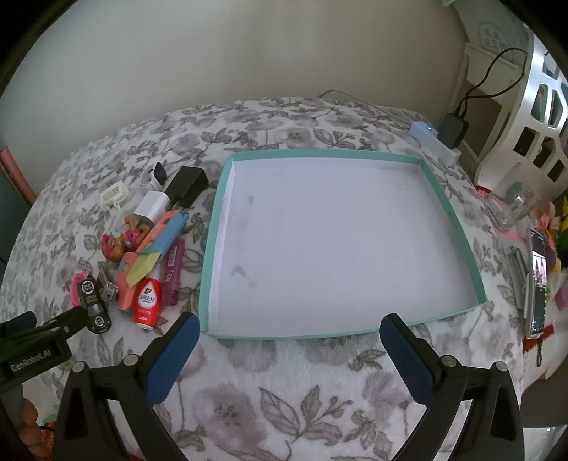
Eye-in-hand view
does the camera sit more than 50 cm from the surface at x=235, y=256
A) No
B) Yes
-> A
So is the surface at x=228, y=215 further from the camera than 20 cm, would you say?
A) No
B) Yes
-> B
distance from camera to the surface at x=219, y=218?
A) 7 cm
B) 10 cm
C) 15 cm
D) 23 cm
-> D
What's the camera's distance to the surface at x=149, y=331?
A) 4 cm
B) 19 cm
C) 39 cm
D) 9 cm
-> B
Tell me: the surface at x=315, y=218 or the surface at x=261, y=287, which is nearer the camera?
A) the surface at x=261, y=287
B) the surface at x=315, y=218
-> A
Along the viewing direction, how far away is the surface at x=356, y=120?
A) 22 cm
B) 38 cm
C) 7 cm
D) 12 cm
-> B
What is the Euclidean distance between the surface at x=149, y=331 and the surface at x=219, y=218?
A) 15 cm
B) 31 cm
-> A
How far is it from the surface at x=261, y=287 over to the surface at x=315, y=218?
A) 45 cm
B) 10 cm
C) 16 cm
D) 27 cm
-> B
